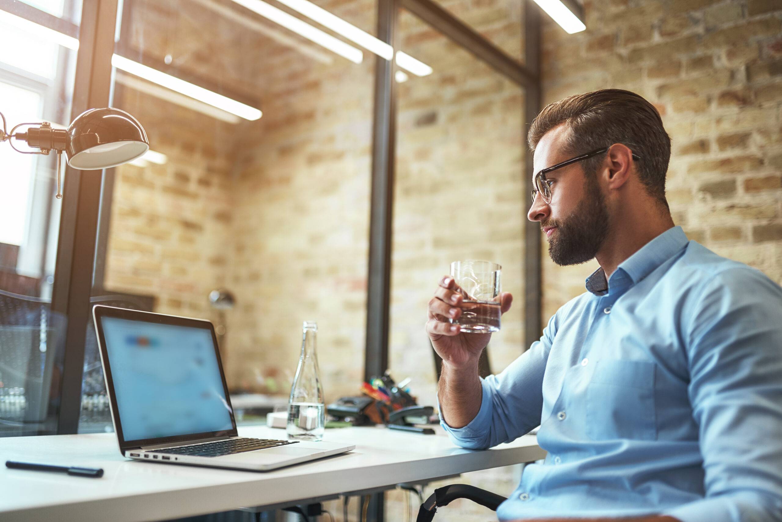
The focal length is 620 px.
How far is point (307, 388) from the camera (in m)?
1.495
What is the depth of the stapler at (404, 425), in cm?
185.4
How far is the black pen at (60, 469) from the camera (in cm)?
88.4
